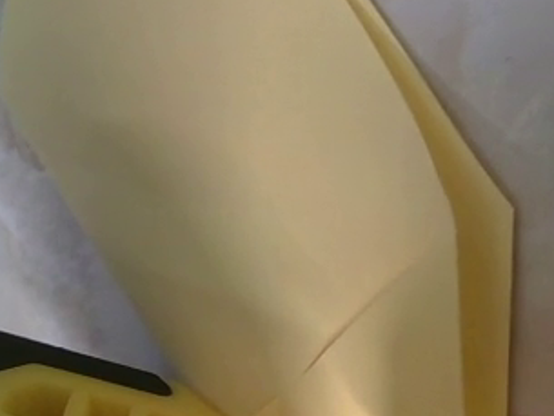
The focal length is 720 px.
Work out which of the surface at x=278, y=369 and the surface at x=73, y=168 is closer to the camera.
The surface at x=278, y=369.
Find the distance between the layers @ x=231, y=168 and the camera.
About 118 millimetres.
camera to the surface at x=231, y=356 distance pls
About 136 millimetres.
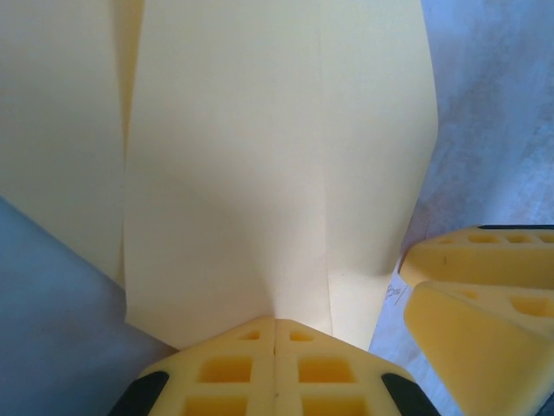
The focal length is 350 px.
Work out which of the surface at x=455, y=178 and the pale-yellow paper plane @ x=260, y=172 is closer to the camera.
The pale-yellow paper plane @ x=260, y=172.
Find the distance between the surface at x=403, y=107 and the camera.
About 103 millimetres.
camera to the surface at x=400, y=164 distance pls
About 112 millimetres.
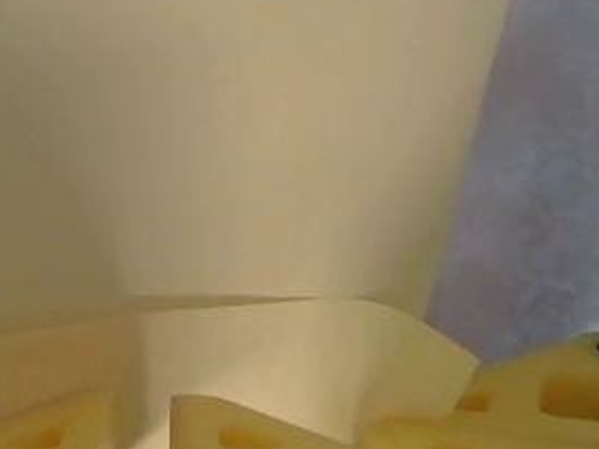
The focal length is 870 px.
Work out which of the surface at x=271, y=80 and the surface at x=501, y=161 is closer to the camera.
The surface at x=271, y=80.
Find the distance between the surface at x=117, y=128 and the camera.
About 86 millimetres.
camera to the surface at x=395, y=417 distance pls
About 120 millimetres.
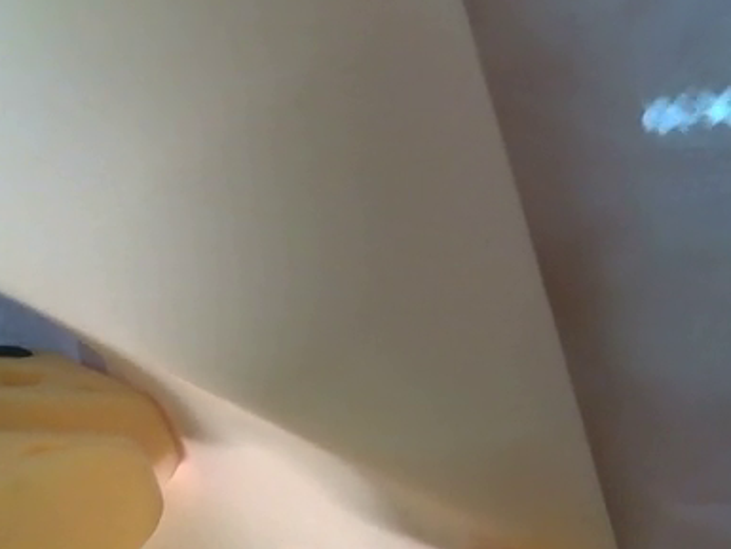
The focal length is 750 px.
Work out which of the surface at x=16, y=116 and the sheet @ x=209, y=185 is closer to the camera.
The sheet @ x=209, y=185.
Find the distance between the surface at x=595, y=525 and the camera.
About 75 millimetres.
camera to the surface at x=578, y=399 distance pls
About 73 millimetres.
